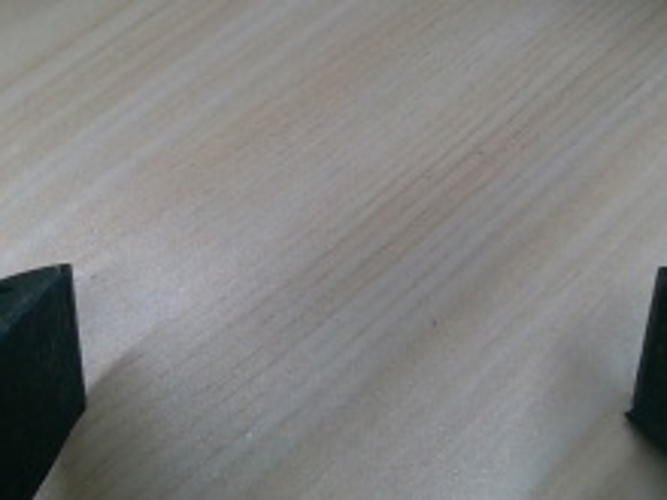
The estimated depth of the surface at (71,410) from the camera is 9.5 centimetres.
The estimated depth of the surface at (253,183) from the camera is 12.2 centimetres.
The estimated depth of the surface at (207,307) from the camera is 11.0 centimetres.
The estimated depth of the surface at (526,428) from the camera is 10.2 centimetres.
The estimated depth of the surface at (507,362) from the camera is 10.7 centimetres.
